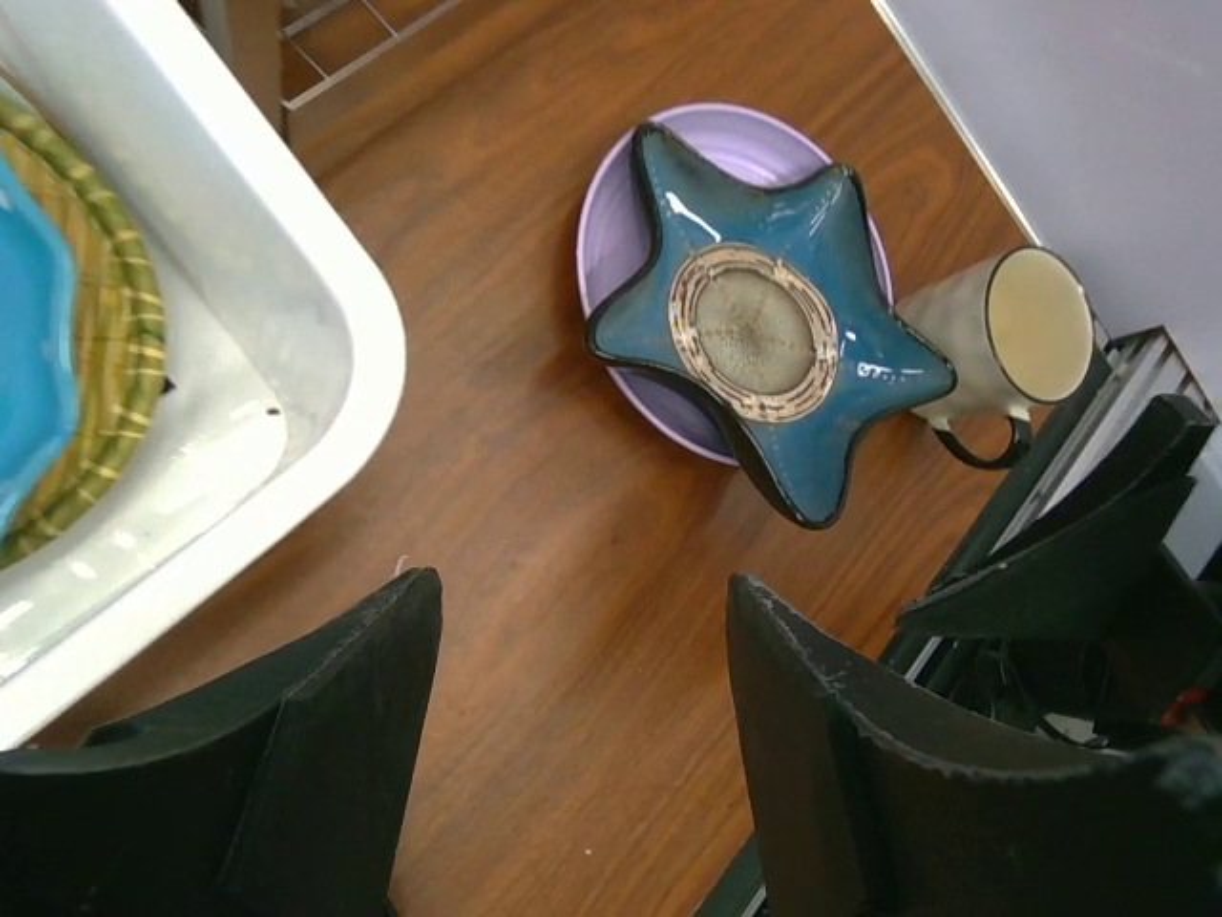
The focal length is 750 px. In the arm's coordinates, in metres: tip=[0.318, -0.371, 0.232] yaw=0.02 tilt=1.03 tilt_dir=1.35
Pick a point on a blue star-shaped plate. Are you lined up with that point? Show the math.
Blue star-shaped plate: pixel (757, 310)
Where the gripper would land if it went straight down: (425, 578)
Offset right in the image: about 0.169 m
Offset up in the image: about 0.147 m
Image right, in the arm's axes = (cos(yaw), sin(yaw)) = (cos(0.02), sin(0.02)) = (1.000, 0.020)
Image up, in the arm's axes = (-sin(yaw), cos(yaw)) = (-0.020, 1.000)
Move = offset right * image right + offset up * image up = 0.169 * (1.000, 0.020) + 0.147 * (-0.020, 1.000) = (0.166, 0.150) m
New position = tip + move = (0.318, -0.371) + (0.166, 0.150) = (0.484, -0.221) m
Distance to move = sqrt(0.166^2 + 0.150^2) = 0.224 m
Lined up (within 0.02 m)? 0.224 >= 0.02, so no
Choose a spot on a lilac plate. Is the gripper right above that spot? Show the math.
Lilac plate: pixel (757, 148)
Where the gripper would land if it went straight down: (425, 578)
Offset right in the image: about 0.170 m
Offset up in the image: about 0.242 m
Image right, in the arm's axes = (cos(yaw), sin(yaw)) = (cos(0.02), sin(0.02)) = (1.000, 0.020)
Image up, in the arm's axes = (-sin(yaw), cos(yaw)) = (-0.020, 1.000)
Move = offset right * image right + offset up * image up = 0.170 * (1.000, 0.020) + 0.242 * (-0.020, 1.000) = (0.165, 0.245) m
New position = tip + move = (0.318, -0.371) + (0.165, 0.245) = (0.483, -0.126) m
Distance to move = sqrt(0.165^2 + 0.245^2) = 0.295 m
Lined up (within 0.02 m)? 0.295 >= 0.02, so no
